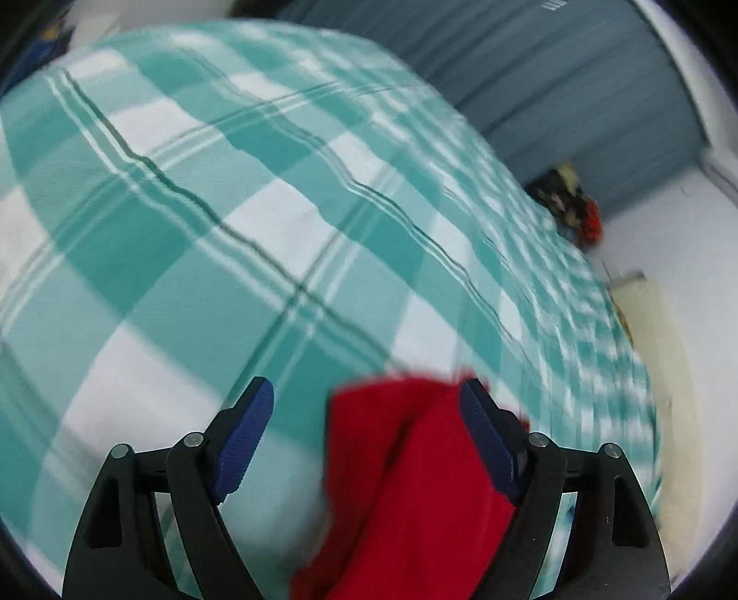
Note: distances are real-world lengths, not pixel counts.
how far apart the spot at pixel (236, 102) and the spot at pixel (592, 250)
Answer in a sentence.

The Euclidean distance from the spot at pixel (236, 102) to the spot at pixel (592, 250) measures 2417 mm.

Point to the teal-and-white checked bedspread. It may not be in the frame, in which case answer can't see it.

(240, 259)

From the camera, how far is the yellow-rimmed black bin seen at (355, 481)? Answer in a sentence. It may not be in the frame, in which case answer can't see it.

can't see it

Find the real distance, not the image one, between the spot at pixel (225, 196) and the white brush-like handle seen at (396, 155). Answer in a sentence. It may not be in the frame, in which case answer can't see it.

can't see it

